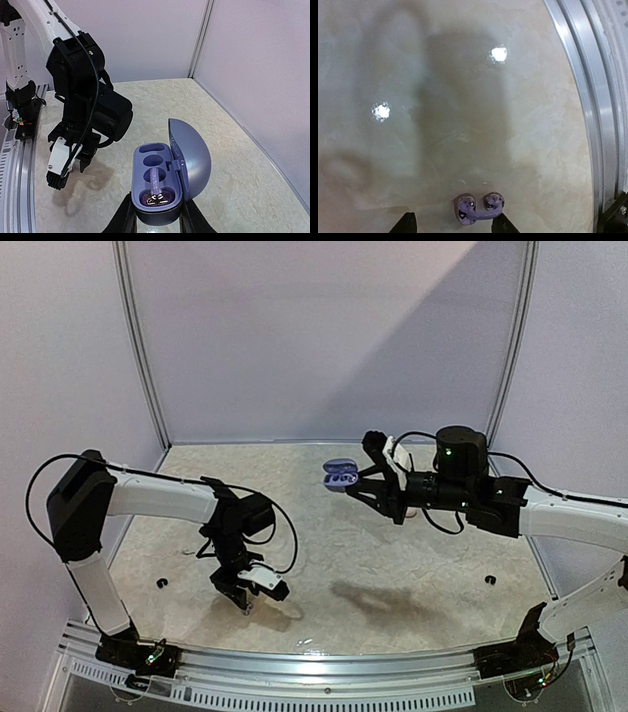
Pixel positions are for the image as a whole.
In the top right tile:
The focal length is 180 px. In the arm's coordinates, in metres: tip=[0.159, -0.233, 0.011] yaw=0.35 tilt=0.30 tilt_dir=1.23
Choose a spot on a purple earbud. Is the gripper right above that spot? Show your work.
Purple earbud: at (480, 214)
Going straight down, the gripper lands at: (450, 209)
Gap right in the image ≈ 0.018 m
Gap up in the image ≈ -0.003 m
Image right, in the arm's axes = (cos(yaw), sin(yaw)) = (cos(0.35), sin(0.35)) = (0.939, 0.343)
Image up, in the arm's axes = (-sin(yaw), cos(yaw)) = (-0.343, 0.939)
Move = gap right × image right + gap up × image up = 0.018 × (0.939, 0.343) + (-0.003) × (-0.343, 0.939) = (0.018, 0.003) m
Target = tip + move = (0.159, -0.233) + (0.018, 0.003) = (0.177, -0.230) m
Distance to move = √(0.018² + 0.003²) = 0.018 m
Lined up (within 0.02 m)? 0.018 < 0.02, so yes
